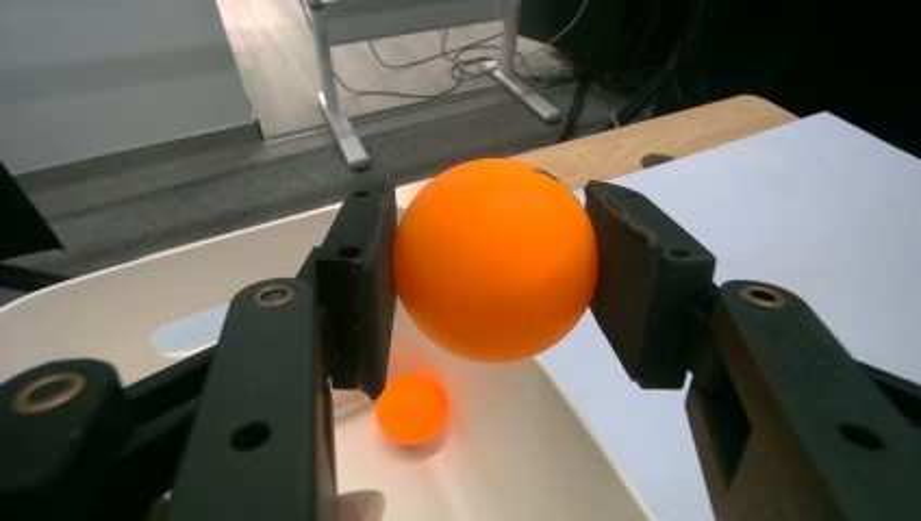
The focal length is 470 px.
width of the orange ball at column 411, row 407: 4.0 cm.
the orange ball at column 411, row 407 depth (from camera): 27.3 cm.
